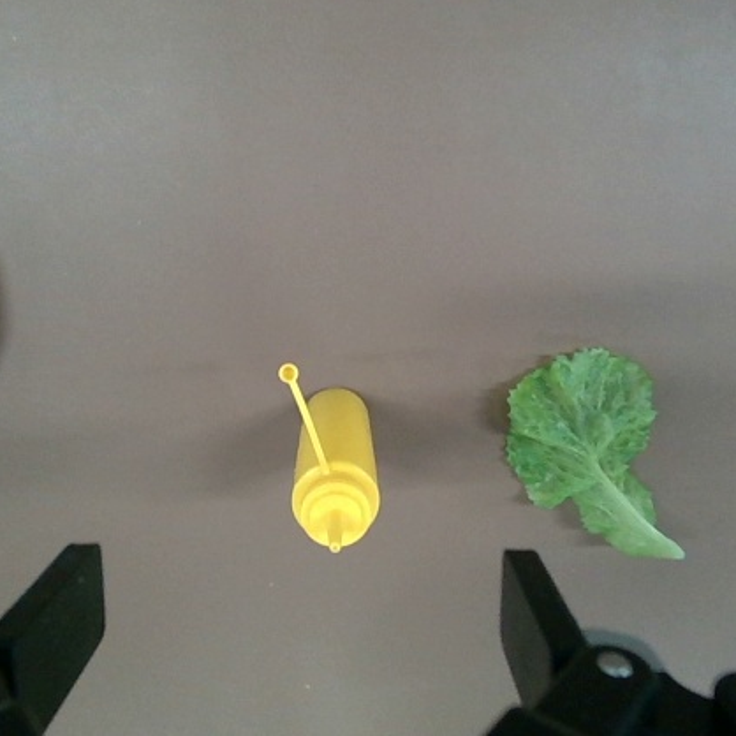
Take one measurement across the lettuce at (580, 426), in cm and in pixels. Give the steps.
Physical size ≈ 13.7 cm
Opposite edges: (567, 356), (600, 534)
Apparent size = √((600 - 567)² + (534 - 356)²) = 181 px
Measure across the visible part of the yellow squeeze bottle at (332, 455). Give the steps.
Physical size ≈ 4.3 cm
Opposite edges: (298, 459), (372, 451)
Apparent size = √((372 - 298)² + (459 - 451)²) = 74 px
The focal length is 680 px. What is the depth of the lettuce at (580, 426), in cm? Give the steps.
Depth = focal length · physical size / apparent size = 680 · 13.7 / 181 = 51.5 cm
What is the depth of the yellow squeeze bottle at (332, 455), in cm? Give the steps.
Depth = focal length · physical size / apparent size = 680 · 4.3 / 74 = 39.5 cm
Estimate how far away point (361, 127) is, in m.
0.461
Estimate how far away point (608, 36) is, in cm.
45.4
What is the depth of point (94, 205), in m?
0.467
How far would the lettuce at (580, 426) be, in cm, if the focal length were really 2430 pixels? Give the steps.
Depth = focal length · physical size / apparent size = 2430 · 13.7 / 181 = 183.9 cm
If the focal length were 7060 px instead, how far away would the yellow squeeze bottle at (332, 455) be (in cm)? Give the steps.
Depth = focal length · physical size / apparent size = 7060 · 4.3 / 74 = 410.2 cm
